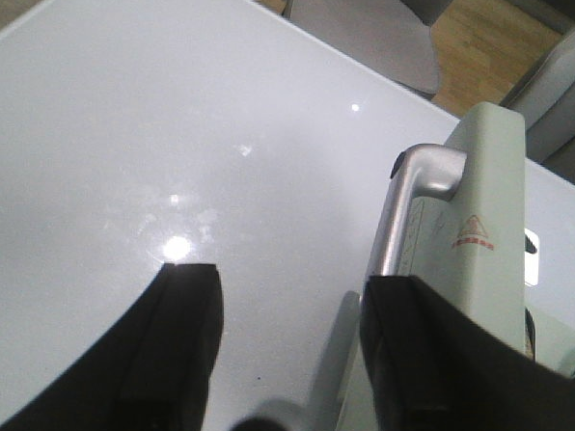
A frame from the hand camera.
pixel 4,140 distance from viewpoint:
0.428 metres
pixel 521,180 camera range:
0.280 metres
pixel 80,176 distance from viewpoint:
0.438 metres
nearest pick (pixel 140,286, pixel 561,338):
pixel 140,286
